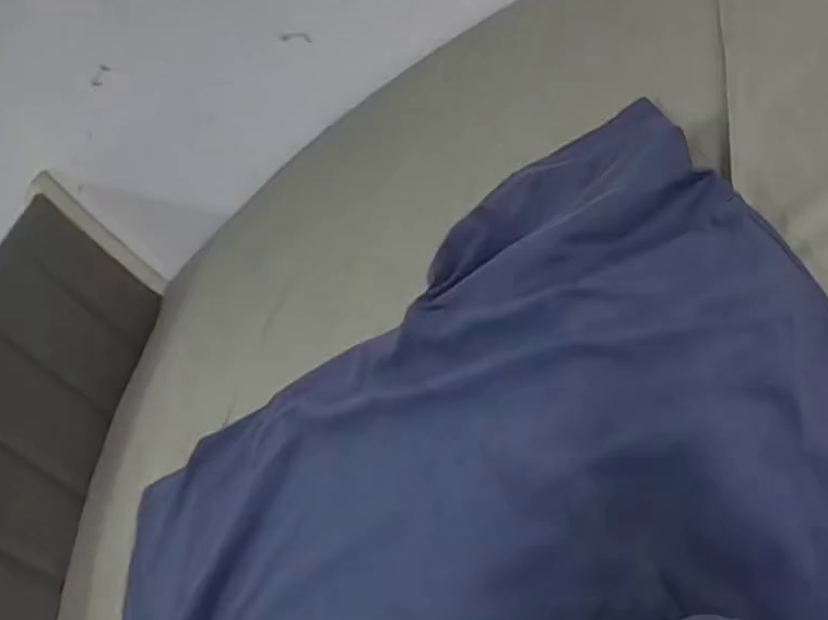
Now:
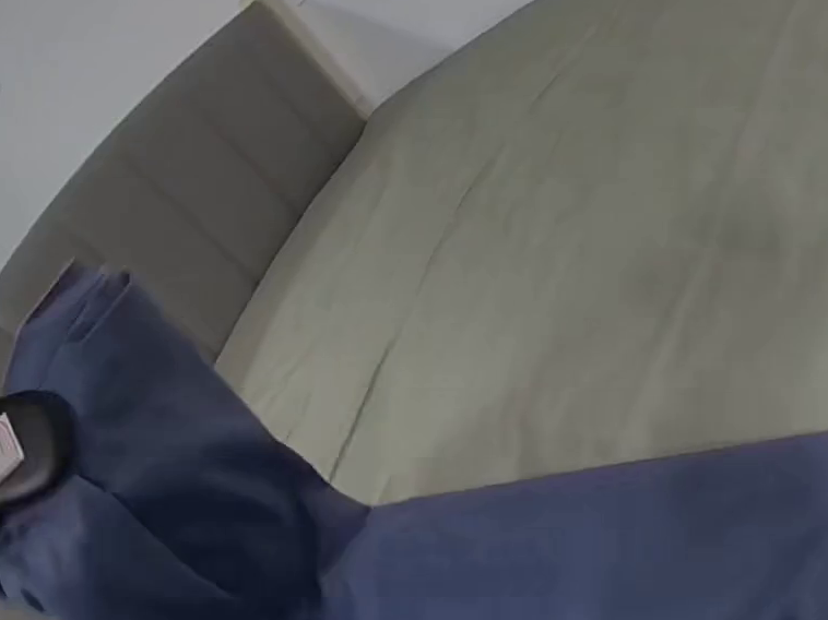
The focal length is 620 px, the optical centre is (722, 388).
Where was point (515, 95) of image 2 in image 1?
[260, 306]
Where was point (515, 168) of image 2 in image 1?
[254, 419]
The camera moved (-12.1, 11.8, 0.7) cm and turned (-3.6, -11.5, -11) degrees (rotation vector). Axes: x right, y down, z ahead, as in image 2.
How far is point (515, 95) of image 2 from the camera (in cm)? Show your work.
Same point in image 1: (260, 306)
Lens distortion: too large to triangulate
Estimated depth ≈ 61.7 cm
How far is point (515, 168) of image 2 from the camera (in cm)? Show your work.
Same point in image 1: (254, 419)
Lens distortion: too large to triangulate
Estimated depth ≈ 49.2 cm
